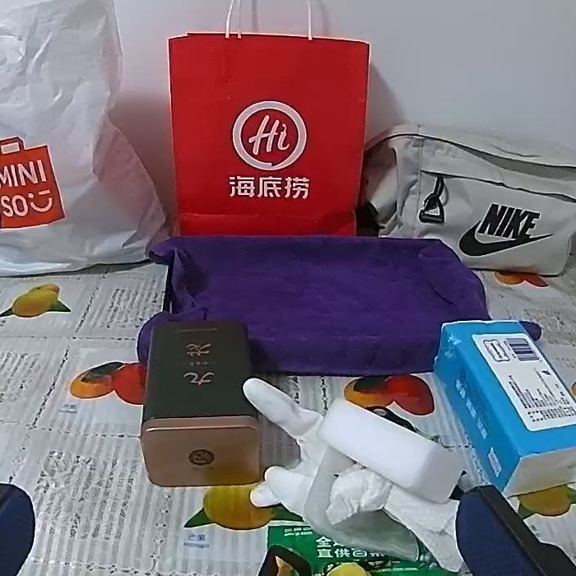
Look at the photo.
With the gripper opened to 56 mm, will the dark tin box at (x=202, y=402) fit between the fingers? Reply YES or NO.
NO
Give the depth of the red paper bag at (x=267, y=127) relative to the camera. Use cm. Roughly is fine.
Maybe 55 cm.
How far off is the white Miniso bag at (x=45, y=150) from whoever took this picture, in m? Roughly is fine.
0.47 m or so.
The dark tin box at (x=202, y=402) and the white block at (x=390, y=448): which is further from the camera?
Looks like the dark tin box.
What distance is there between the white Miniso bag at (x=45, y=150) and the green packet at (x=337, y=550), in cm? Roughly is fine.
Approximately 46 cm.
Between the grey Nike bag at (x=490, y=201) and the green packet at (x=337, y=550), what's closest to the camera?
the green packet
